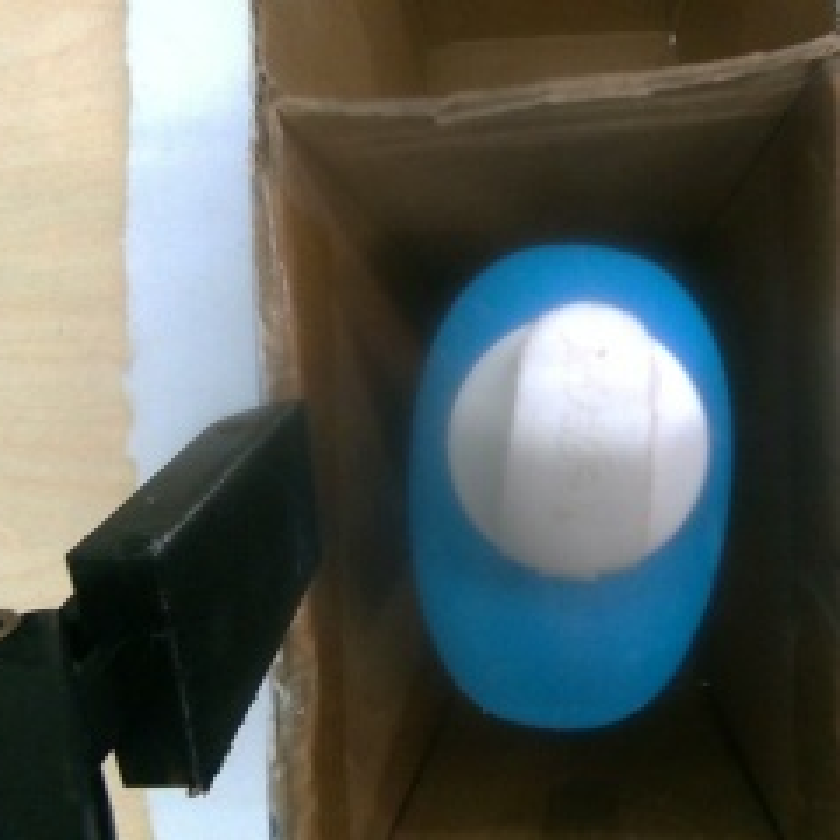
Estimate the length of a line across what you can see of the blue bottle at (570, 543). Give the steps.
Actual size ≈ 8.0 cm
Opposite edges: (570, 243), (570, 729)
Size in the image = 729 - 243 = 486 px
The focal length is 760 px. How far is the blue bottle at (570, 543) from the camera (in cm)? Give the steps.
Distance from the camera = focal length × actual size / size in the image = 760 × 8.0 / 486 = 12.5 cm
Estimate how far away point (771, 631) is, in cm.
16.1
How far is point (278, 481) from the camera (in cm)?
9.0
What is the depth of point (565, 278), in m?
0.12
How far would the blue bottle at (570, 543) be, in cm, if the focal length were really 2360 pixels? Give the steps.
Distance from the camera = focal length × actual size / size in the image = 2360 × 8.0 / 486 = 38.8 cm
